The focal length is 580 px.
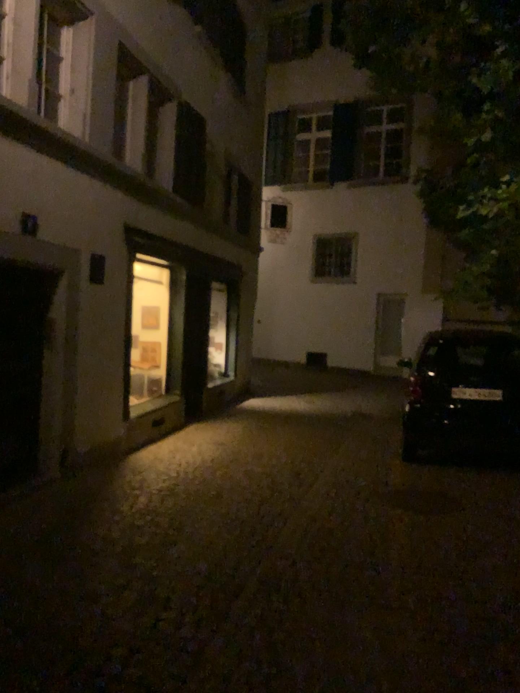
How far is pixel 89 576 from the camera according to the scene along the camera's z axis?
3443 millimetres

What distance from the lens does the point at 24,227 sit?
440 cm

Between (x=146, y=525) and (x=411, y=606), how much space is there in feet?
6.52

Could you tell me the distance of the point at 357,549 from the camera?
4.07 m

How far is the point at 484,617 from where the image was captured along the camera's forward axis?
3152 millimetres

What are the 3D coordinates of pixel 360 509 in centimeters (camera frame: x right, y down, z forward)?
(85, 144, 492)

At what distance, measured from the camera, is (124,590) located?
3311 mm

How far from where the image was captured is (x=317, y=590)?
345 cm

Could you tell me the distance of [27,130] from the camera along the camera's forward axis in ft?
14.6

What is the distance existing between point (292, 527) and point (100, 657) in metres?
2.07

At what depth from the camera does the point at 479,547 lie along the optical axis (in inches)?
162

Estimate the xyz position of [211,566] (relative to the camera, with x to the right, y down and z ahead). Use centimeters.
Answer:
(-30, 145, 372)

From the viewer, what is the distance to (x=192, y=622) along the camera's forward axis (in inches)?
120

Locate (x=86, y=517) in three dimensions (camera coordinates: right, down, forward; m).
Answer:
(-1.29, 1.33, 4.36)
